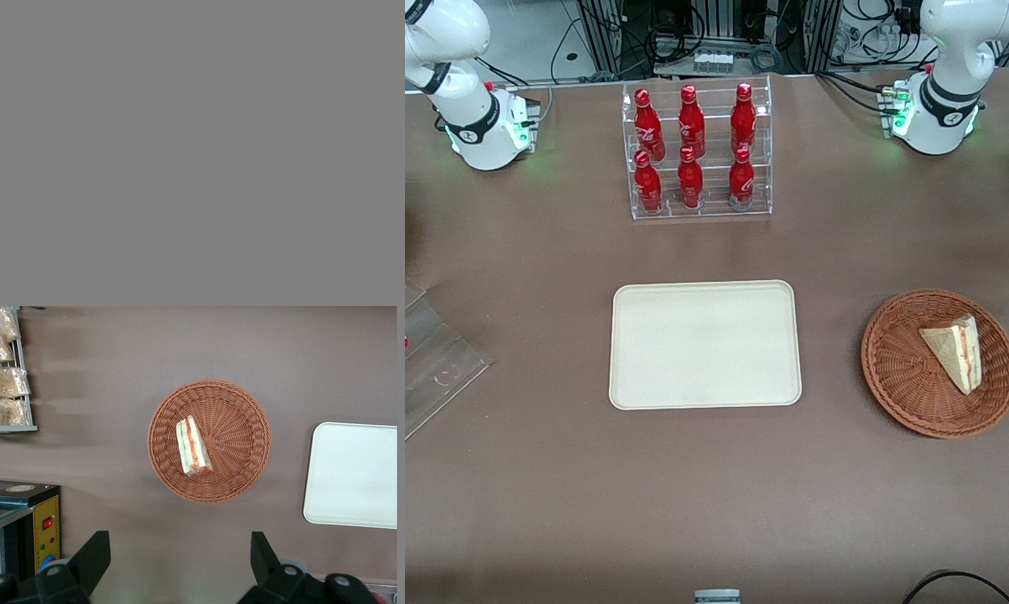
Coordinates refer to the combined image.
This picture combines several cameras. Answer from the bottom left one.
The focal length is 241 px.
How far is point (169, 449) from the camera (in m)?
0.619
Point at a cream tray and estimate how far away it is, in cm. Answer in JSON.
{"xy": [354, 473], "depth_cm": 61.5}
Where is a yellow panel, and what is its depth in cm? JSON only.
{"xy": [48, 536], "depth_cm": 62.2}
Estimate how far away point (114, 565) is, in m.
0.685
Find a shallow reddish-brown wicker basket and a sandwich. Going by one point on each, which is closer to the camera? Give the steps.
Shallow reddish-brown wicker basket: pixel (239, 439), depth ≈ 60.1 cm
Sandwich: pixel (193, 447), depth ≈ 52.6 cm
Depths: 52.6 < 60.1
Answer: sandwich
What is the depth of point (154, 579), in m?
0.685
